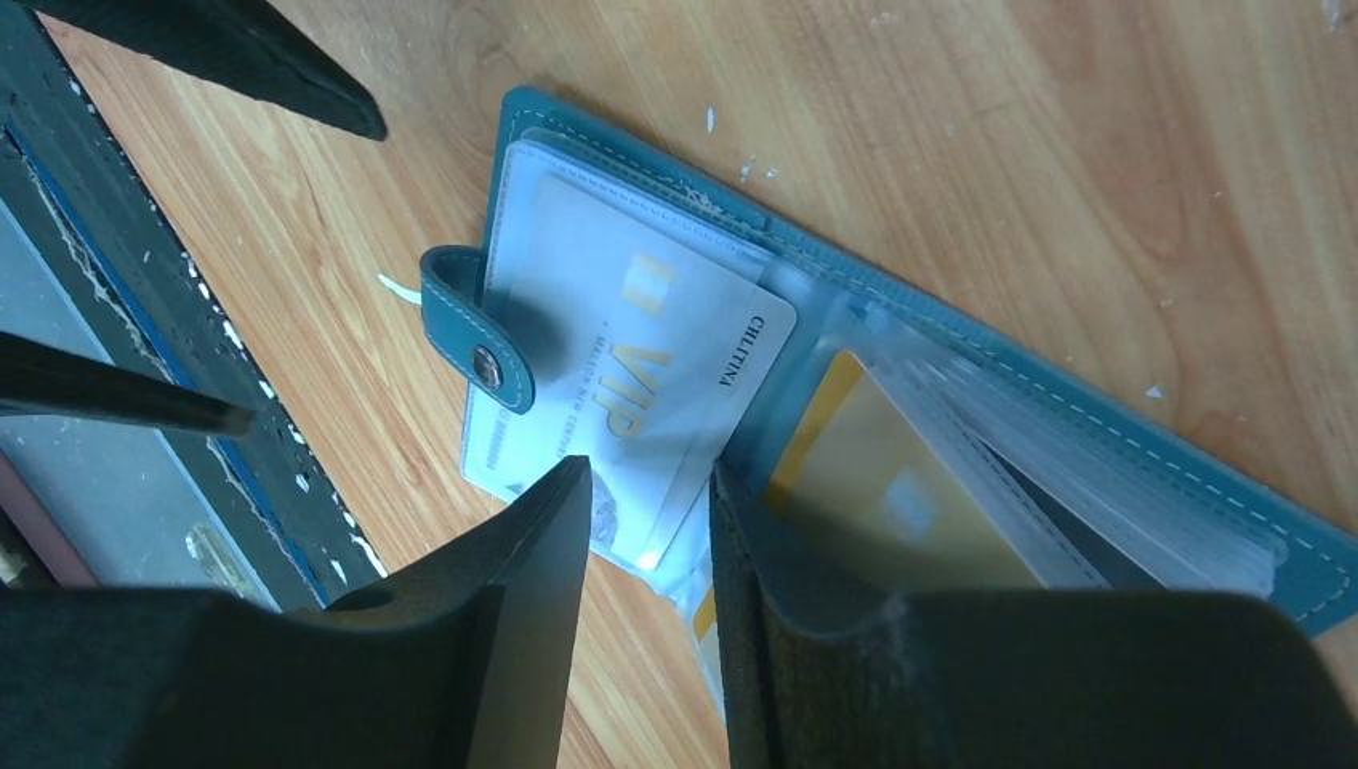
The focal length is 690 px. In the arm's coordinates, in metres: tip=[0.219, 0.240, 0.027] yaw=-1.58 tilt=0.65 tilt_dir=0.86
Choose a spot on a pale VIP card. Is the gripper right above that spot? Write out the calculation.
Pale VIP card: at (666, 332)
Where the gripper would land: (649, 467)
Offset right in the image ≈ 0.005 m
Offset up in the image ≈ 0.033 m
Image right, in the arm's axes = (cos(yaw), sin(yaw)) = (cos(-1.58), sin(-1.58)) = (-0.009, -1.000)
Image up, in the arm's axes = (-sin(yaw), cos(yaw)) = (1.000, -0.009)
Move = offset right × image right + offset up × image up = 0.005 × (-0.009, -1.000) + 0.033 × (1.000, -0.009) = (0.033, -0.005) m
New position = tip + move = (0.219, 0.240) + (0.033, -0.005) = (0.252, 0.235) m
Distance to move = √(0.033² + (-0.005)²) = 0.033 m
Lined up (within 0.02 m)? 0.033 ≥ 0.02, so no
